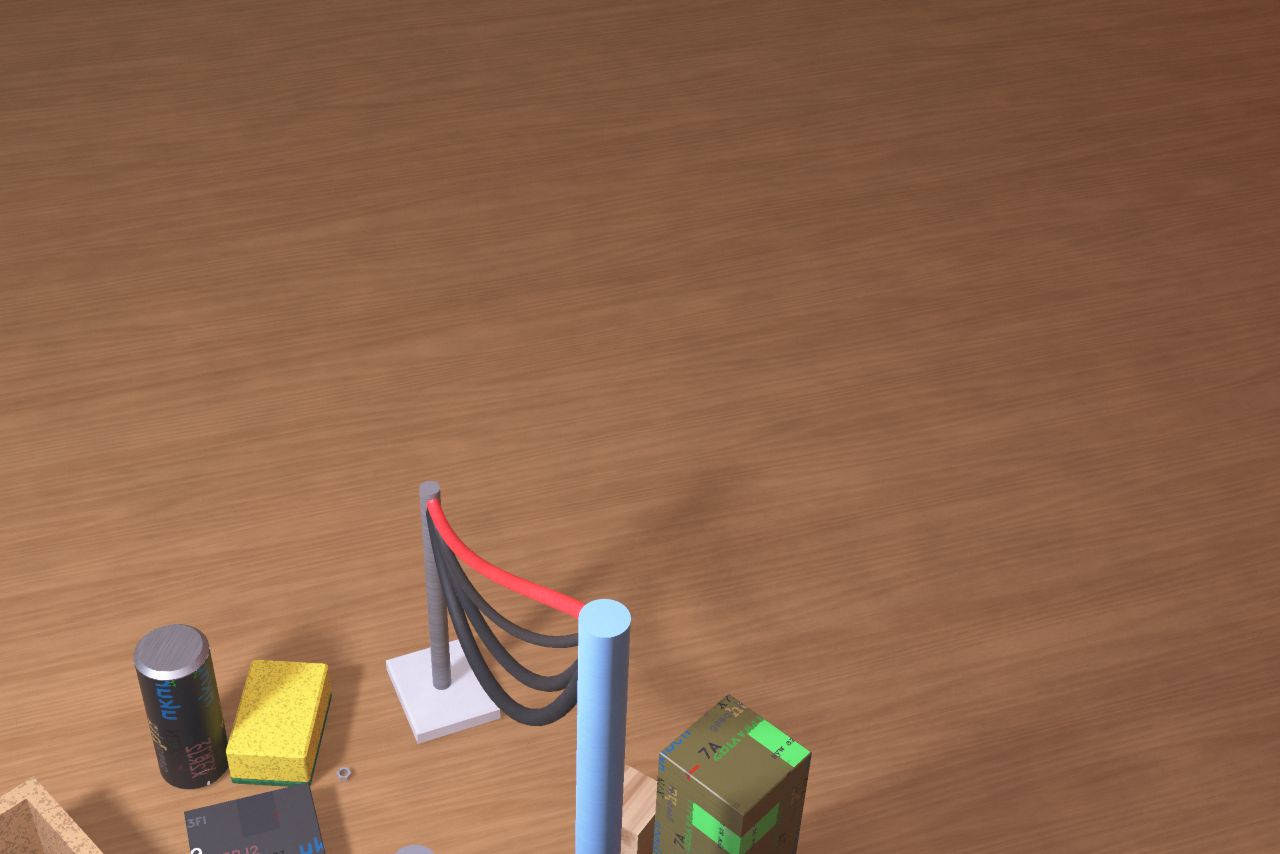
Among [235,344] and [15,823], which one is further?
[235,344]

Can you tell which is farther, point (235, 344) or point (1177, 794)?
point (235, 344)

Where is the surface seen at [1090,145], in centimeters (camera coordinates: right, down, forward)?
(53.1, -33.2, 205.1)

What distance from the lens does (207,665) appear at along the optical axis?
1.246m

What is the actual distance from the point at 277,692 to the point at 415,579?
0.187 m

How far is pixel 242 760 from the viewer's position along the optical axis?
1.299m

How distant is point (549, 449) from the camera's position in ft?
5.301

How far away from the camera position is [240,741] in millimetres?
1301

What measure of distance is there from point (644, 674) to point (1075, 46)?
1.205 metres

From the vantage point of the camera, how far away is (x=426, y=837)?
4.225 feet

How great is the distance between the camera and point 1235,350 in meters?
1.763

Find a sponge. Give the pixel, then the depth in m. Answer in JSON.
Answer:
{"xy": [279, 723], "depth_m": 1.315}

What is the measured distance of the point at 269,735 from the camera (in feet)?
4.284

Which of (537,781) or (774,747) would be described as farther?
(537,781)

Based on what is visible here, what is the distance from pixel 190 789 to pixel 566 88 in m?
1.083

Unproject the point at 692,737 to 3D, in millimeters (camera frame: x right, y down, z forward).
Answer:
(34, 201, 1126)

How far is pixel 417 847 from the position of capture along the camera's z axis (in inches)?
44.08

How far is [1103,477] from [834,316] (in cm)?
32.9
